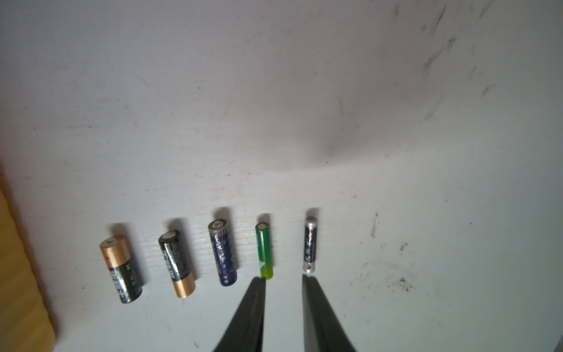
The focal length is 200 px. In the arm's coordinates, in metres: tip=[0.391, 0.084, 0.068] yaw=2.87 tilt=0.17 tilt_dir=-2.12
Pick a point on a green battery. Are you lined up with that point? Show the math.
Green battery: at (262, 228)
Spot straight below the gripper: (278, 223)
Gap right in the picture ≈ -0.012 m
Gap up in the picture ≈ 0.001 m
Picture right, in the arm's axes = (cos(yaw), sin(yaw)) = (cos(2.87), sin(2.87)) = (-0.963, 0.268)
Picture up, in the arm's axes = (-sin(yaw), cos(yaw)) = (-0.268, -0.963)
Move = gap right * picture right + gap up * picture up = -0.012 * (-0.963, 0.268) + 0.001 * (-0.268, -0.963) = (0.011, -0.004) m
Target = tip + move = (0.391, 0.084) + (0.011, -0.004) = (0.402, 0.080) m
Length of the move = sqrt(0.011^2 + (-0.004)^2) = 0.012 m
Lined up (within 0.02 m)? 0.012 < 0.02, so yes
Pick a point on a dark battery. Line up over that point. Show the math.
Dark battery: at (218, 226)
Spot straight below the gripper: (278, 223)
Gap right in the picture ≈ -0.043 m
Gap up in the picture ≈ 0.004 m
Picture right, in the arm's axes = (cos(yaw), sin(yaw)) = (cos(2.87), sin(2.87)) = (-0.963, 0.268)
Picture up, in the arm's axes = (-sin(yaw), cos(yaw)) = (-0.268, -0.963)
Move = gap right * picture right + gap up * picture up = -0.043 * (-0.963, 0.268) + 0.004 * (-0.268, -0.963) = (0.040, -0.015) m
Target = tip + move = (0.391, 0.084) + (0.040, -0.015) = (0.431, 0.069) m
Length of the move = sqrt(0.040^2 + (-0.015)^2) = 0.043 m
Lined up already (within 0.02 m)? 0.043 >= 0.02, so no
